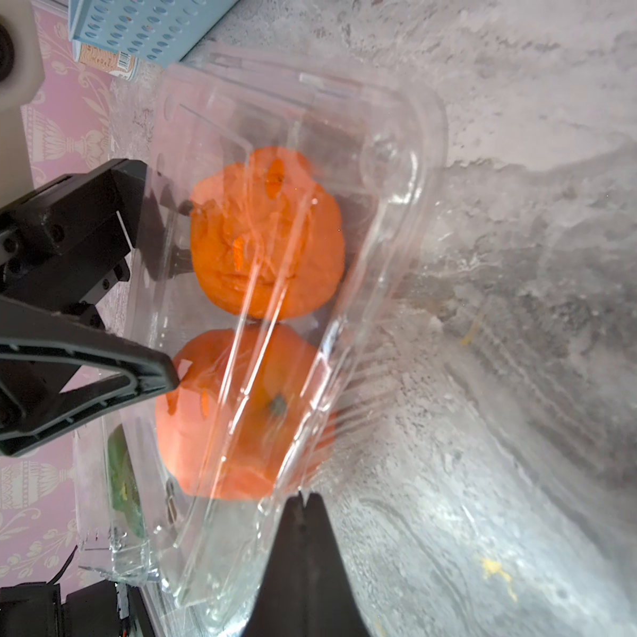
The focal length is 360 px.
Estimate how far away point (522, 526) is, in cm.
10.5
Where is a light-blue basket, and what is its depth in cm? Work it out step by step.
Location: (155, 29)
Edges: (69, 33), (205, 33)
Apparent size = 205 - 69 = 136 px
Physical size ~ 10.7 cm
Depth = focal length * physical size / apparent size = 360 * 10.7 / 136 = 28.3 cm
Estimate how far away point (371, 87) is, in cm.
15.0
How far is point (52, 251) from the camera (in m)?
0.172
